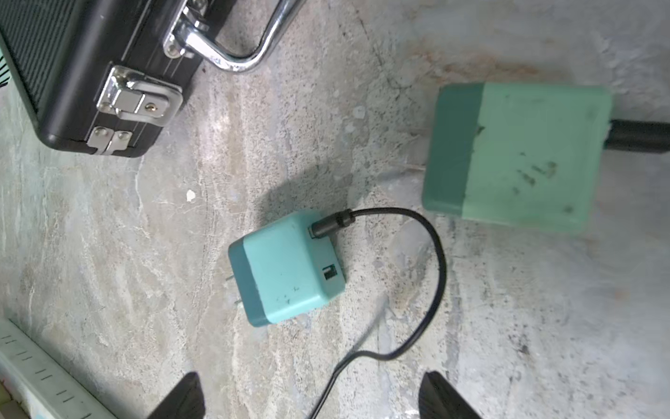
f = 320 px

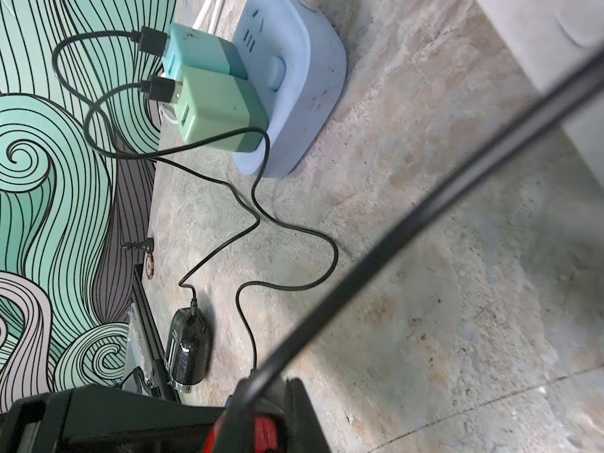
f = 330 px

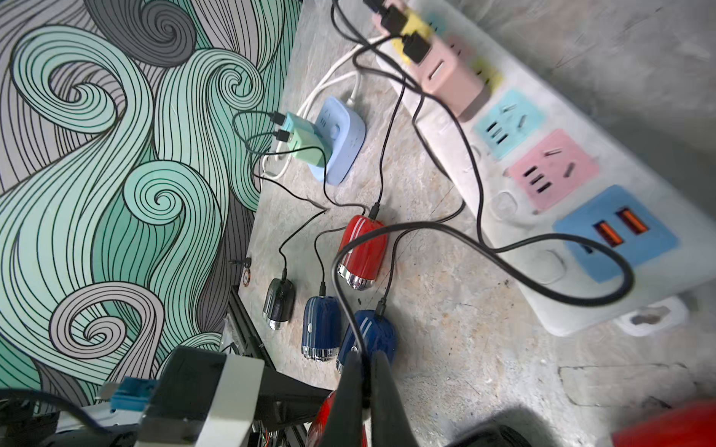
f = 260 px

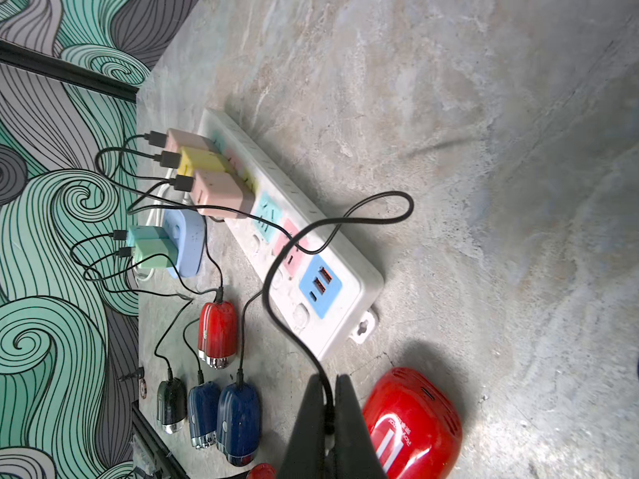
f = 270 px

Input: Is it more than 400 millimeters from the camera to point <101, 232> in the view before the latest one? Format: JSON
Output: {"value": true}
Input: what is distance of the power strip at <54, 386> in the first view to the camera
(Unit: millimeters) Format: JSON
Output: {"value_mm": 259}
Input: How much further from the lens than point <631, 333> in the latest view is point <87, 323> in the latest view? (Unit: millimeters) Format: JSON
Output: {"value_mm": 507}
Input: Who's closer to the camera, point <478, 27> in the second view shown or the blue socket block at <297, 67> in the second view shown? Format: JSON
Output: {"value": "point <478, 27> in the second view shown"}
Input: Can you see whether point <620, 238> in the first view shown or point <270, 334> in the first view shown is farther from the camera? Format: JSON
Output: {"value": "point <270, 334> in the first view shown"}
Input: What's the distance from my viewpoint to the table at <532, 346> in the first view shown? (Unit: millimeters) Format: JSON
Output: {"value_mm": 126}
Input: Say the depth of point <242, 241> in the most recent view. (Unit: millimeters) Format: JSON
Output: {"value_mm": 268}
